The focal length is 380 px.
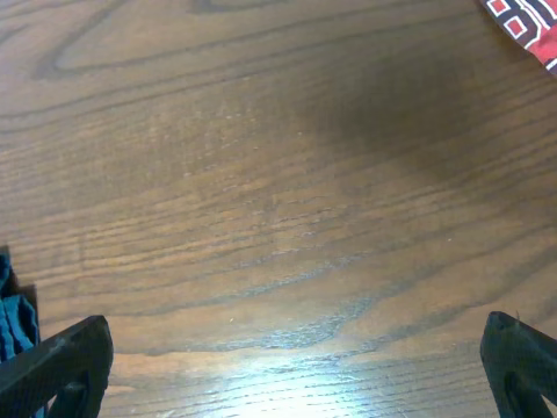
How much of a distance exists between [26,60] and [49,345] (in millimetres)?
313

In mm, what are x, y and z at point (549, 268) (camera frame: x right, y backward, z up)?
(146, -195, -32)

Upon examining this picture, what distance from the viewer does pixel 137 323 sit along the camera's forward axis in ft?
0.84

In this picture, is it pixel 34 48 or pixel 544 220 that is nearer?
pixel 544 220

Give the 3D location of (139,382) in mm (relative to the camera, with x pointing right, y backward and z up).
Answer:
(-91, -250, -114)

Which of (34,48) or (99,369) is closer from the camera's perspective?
(99,369)

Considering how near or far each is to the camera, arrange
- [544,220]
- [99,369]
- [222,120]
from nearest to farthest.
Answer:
[99,369] → [544,220] → [222,120]

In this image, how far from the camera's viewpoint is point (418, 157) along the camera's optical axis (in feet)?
0.72

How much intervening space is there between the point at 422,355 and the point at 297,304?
7.6cm

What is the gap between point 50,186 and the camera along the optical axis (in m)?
0.29

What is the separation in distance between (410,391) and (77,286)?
230 millimetres

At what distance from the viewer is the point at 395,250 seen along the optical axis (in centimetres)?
21.8

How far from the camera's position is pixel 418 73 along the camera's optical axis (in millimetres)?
226

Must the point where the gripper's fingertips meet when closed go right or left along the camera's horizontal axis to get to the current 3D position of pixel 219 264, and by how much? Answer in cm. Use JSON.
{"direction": "left", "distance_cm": 4.1}

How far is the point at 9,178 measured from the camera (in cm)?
29.7

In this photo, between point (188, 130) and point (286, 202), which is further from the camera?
point (188, 130)

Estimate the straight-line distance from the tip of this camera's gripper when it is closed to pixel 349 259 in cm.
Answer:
13.5

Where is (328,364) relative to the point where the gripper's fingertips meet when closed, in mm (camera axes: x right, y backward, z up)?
(26, -125, -57)

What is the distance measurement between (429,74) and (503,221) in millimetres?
96

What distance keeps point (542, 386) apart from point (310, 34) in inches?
9.22

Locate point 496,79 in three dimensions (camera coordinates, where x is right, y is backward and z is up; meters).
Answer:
(0.127, -0.213, 0.076)

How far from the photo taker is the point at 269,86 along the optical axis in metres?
0.25

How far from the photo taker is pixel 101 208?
10.76 inches

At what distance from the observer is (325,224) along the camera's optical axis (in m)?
0.23

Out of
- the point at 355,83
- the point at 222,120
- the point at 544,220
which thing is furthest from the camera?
the point at 222,120

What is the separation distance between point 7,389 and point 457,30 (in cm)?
26.1

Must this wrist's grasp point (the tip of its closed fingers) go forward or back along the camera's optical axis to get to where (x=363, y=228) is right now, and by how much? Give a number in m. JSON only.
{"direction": "forward", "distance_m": 0.129}
